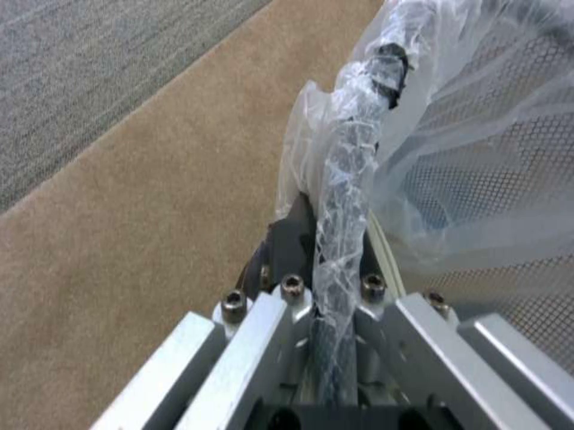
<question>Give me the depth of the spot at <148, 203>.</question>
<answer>17.8 inches</answer>
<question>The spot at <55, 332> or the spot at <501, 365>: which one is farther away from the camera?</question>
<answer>the spot at <55, 332></answer>
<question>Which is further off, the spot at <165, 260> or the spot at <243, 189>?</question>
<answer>the spot at <243, 189></answer>
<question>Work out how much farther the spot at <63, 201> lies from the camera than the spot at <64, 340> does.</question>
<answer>2.3 inches</answer>
